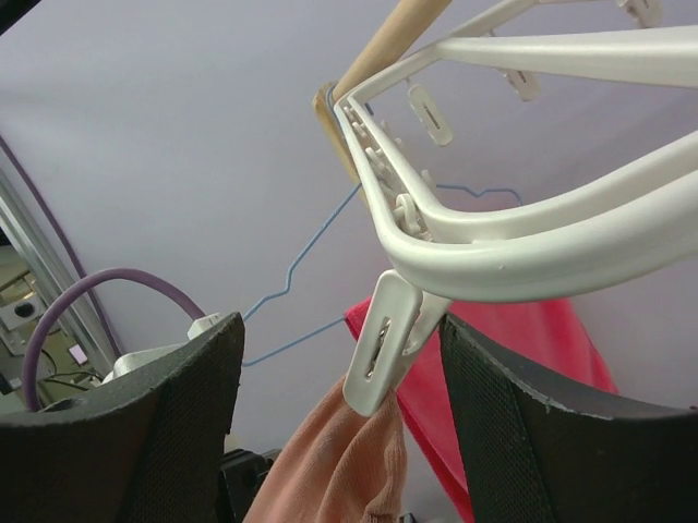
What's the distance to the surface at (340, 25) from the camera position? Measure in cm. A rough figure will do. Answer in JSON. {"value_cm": 55}
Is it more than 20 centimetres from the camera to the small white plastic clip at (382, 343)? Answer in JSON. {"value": false}
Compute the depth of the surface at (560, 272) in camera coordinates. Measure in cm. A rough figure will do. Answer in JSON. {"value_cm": 10}
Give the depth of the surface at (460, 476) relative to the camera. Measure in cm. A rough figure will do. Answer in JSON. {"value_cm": 41}
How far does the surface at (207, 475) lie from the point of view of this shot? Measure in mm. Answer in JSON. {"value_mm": 106}
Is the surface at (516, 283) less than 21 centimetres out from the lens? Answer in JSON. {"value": true}
